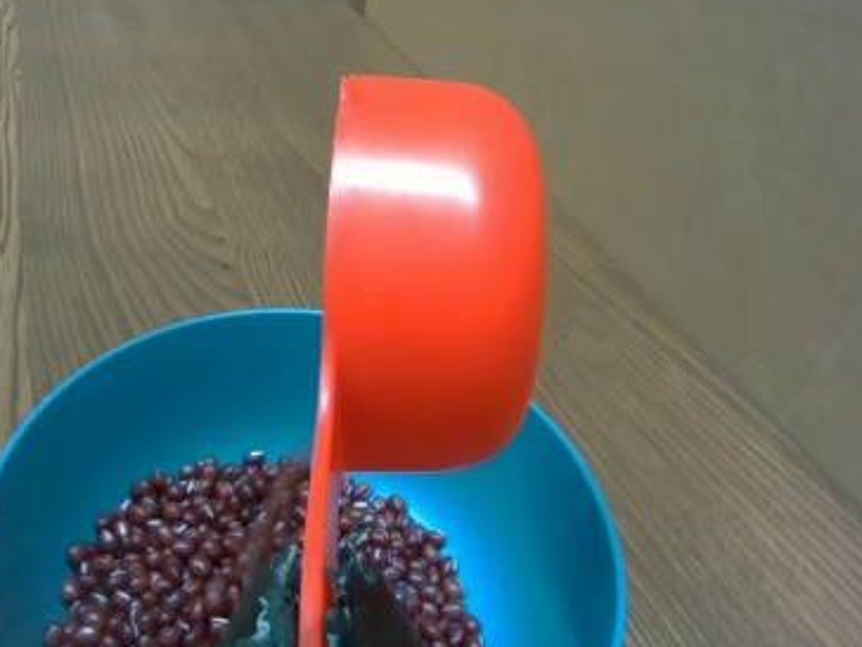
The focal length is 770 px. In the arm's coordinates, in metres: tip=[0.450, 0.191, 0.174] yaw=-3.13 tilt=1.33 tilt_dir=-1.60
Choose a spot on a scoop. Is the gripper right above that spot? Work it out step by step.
Scoop: pixel (432, 271)
Where the gripper would land: below the picture
Offset right in the picture ≈ 0.006 m
Offset up in the picture ≈ 0.023 m
Picture right, in the arm's axes = (cos(yaw), sin(yaw)) = (cos(-3.13), sin(-3.13)) = (-1.000, -0.012)
Picture up, in the arm's axes = (-sin(yaw), cos(yaw)) = (0.012, -1.000)
Move = offset right · picture right + offset up · picture up = 0.006 · (-1.000, -0.012) + 0.023 · (0.012, -1.000) = (-0.006, -0.023) m
New position = tip + move = (0.450, 0.191) + (-0.006, -0.023) = (0.444, 0.168) m
Length of the move = √((-0.006)² + (-0.023)²) = 0.024 m
Lined up (within 0.02 m)? 0.024 ≥ 0.02, so no
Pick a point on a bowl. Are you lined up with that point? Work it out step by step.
Bowl: pixel (571, 534)
Where the gripper would land: below the picture
Offset right in the picture ≈ 0.083 m
Offset up in the picture ≈ 0.082 m
Picture right, in the arm's axes = (cos(yaw), sin(yaw)) = (cos(-3.13), sin(-3.13)) = (-1.000, -0.012)
Picture up, in the arm's axes = (-sin(yaw), cos(yaw)) = (0.012, -1.000)
Move = offset right · picture right + offset up · picture up = 0.083 · (-1.000, -0.012) + 0.082 · (0.012, -1.000) = (-0.082, -0.083) m
New position = tip + move = (0.450, 0.191) + (-0.082, -0.083) = (0.368, 0.108) m
Length of the move = √((-0.082)² + (-0.083)²) = 0.117 m
Lined up (within 0.02 m)? 0.117 ≥ 0.02, so no
